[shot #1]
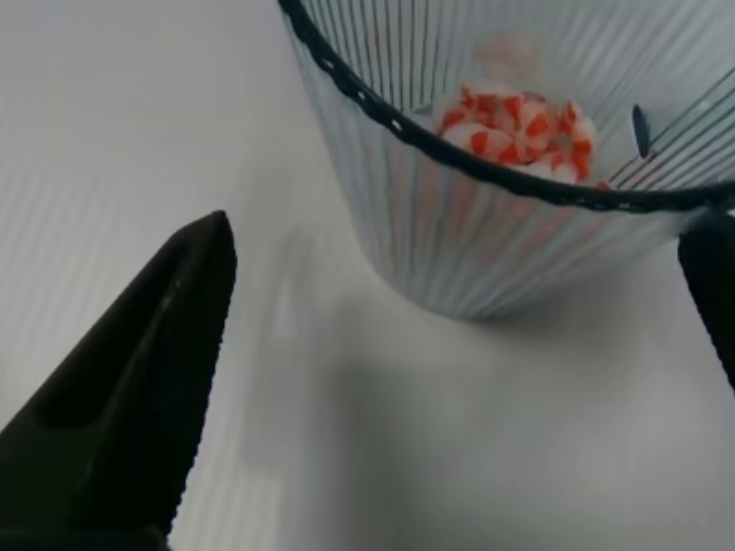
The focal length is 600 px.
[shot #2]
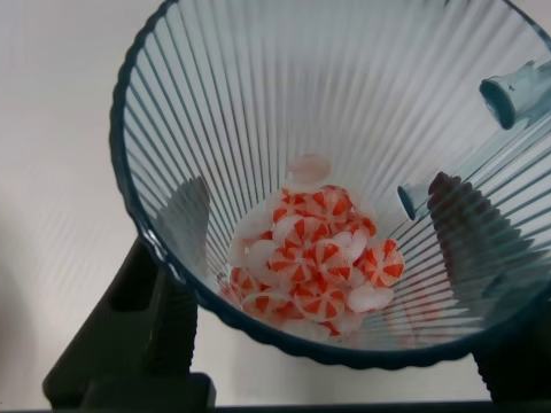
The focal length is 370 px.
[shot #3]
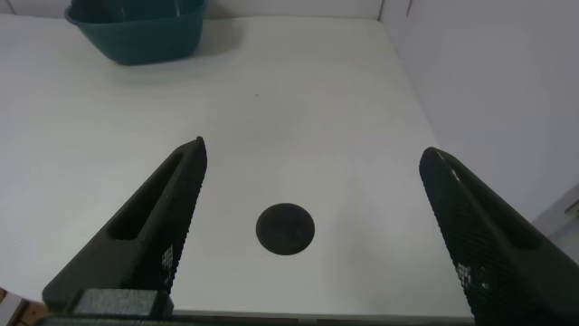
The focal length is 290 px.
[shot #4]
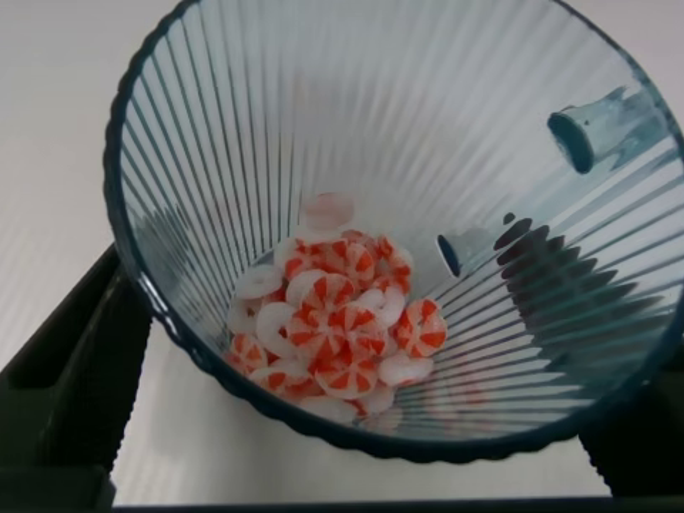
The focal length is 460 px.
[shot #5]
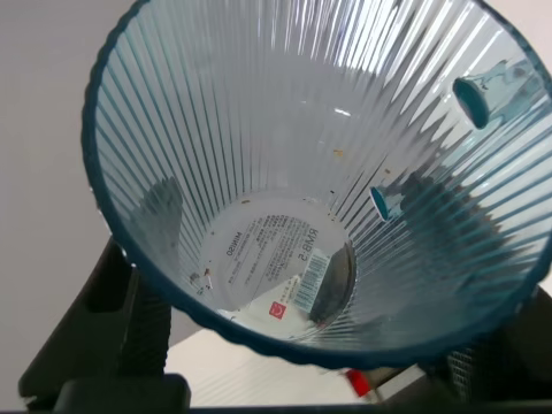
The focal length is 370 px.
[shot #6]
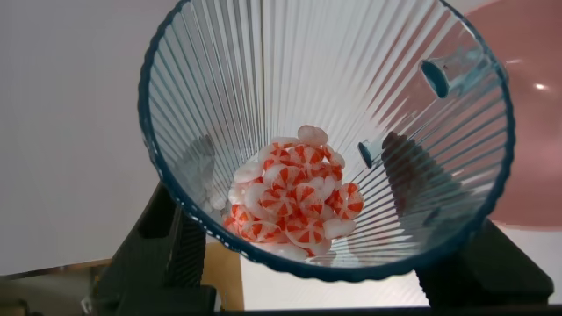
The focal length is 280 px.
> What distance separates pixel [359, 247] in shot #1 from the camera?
17.5cm
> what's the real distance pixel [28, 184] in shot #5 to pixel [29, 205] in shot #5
2.6cm
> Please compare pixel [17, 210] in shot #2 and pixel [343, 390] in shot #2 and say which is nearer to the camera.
pixel [343, 390] in shot #2
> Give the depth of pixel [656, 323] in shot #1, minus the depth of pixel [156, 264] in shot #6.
9.8cm
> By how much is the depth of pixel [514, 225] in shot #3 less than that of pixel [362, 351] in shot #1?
8.4cm
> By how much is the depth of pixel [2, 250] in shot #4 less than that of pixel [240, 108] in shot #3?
27.3cm
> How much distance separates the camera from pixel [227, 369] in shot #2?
17.8cm
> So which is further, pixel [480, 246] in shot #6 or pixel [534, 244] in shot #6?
pixel [534, 244] in shot #6
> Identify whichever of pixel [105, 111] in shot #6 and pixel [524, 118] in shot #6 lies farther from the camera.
pixel [105, 111] in shot #6
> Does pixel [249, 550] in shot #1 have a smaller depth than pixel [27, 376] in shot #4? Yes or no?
no
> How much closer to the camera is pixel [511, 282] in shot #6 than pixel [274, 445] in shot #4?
8.3cm
